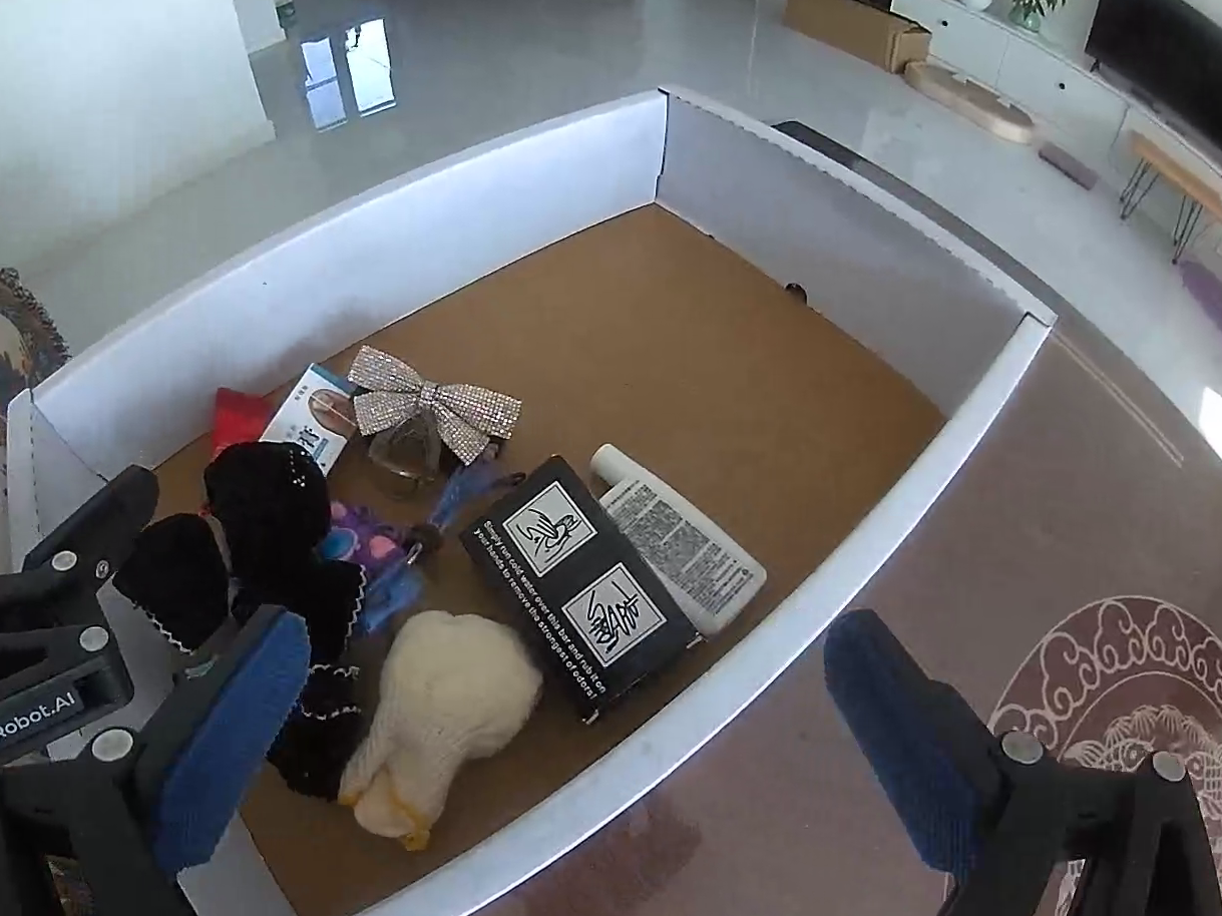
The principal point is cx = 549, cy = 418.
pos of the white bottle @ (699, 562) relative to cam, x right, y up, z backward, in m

(0.064, -0.060, -0.280)

